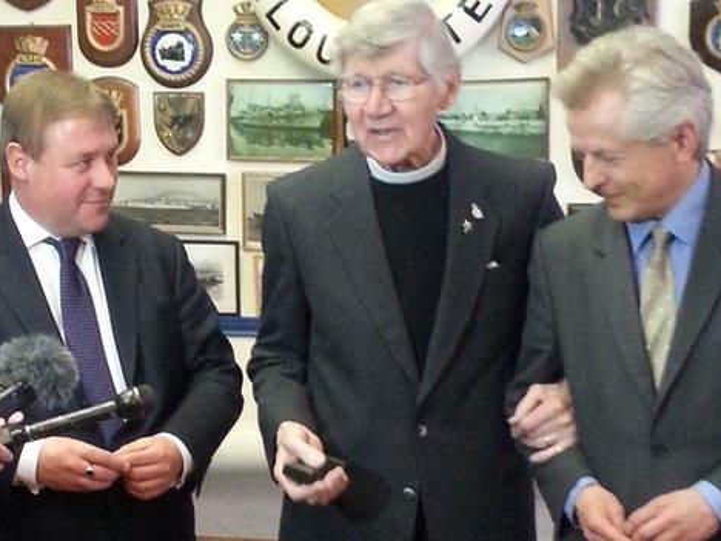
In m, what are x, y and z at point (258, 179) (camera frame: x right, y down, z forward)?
(-0.30, -0.27, 3.18)

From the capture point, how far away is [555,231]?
5.79ft

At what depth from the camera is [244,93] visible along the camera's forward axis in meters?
3.16

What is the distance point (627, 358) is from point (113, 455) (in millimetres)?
909

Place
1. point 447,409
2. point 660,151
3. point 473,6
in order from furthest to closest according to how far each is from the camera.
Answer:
point 473,6 → point 447,409 → point 660,151

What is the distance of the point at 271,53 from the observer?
3122 mm

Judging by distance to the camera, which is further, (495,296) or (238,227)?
(238,227)

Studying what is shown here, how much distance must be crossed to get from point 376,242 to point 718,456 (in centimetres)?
66

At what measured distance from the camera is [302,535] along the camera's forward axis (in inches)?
77.4

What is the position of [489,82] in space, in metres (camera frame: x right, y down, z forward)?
(0.36, -0.53, 2.97)

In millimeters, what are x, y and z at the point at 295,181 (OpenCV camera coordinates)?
(-119, -163, 1950)

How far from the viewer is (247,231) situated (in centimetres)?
324

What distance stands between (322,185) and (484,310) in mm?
365

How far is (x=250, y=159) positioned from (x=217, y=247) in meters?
0.29

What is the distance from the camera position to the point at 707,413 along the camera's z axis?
1552 mm

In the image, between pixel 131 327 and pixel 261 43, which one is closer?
pixel 131 327

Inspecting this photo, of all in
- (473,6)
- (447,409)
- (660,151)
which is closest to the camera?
(660,151)

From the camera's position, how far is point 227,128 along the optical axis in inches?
126

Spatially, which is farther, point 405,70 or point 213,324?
point 213,324

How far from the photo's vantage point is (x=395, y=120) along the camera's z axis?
5.81 feet

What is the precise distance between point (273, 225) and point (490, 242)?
15.5 inches

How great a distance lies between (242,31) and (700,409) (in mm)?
2004

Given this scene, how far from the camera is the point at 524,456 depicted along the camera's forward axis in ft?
6.12
